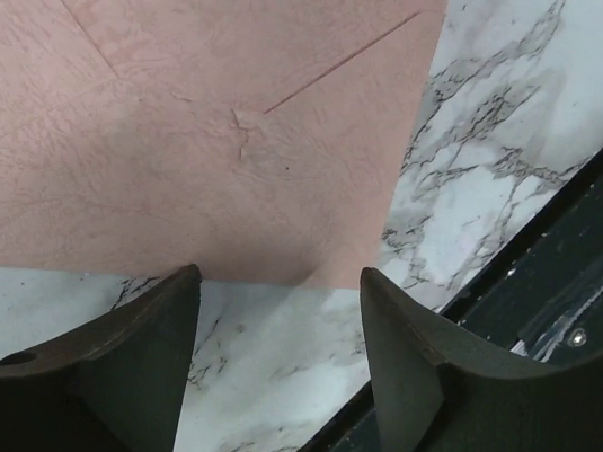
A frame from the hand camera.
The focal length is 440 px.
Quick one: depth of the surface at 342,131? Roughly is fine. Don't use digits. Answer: Fifteen centimetres
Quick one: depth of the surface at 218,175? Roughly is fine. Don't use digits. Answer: Fourteen centimetres
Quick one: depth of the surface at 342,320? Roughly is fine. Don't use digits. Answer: Nineteen centimetres
